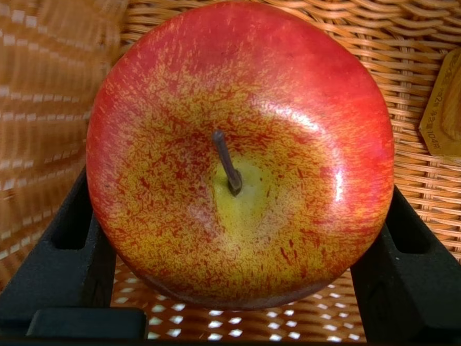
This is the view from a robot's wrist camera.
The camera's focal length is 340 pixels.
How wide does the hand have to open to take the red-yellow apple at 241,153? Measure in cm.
About 6.6 centimeters.
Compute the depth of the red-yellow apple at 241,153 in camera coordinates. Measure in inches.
About 2.7 inches.
